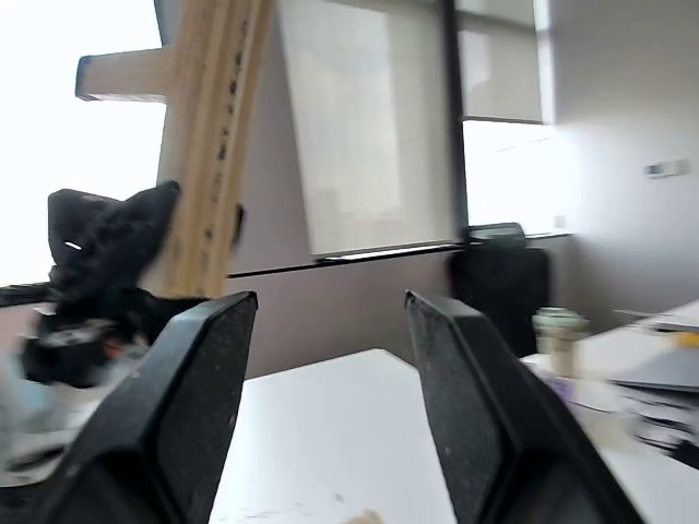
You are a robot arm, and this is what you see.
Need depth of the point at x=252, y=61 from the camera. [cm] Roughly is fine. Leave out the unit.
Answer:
19
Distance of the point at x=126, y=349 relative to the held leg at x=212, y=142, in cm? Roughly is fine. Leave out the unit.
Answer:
13
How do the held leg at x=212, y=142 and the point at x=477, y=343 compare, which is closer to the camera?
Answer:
point at x=477, y=343
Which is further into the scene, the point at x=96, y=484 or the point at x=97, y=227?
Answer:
point at x=97, y=227
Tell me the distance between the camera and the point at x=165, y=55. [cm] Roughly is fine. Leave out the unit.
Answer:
19
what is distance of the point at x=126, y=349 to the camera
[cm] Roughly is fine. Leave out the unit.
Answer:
20
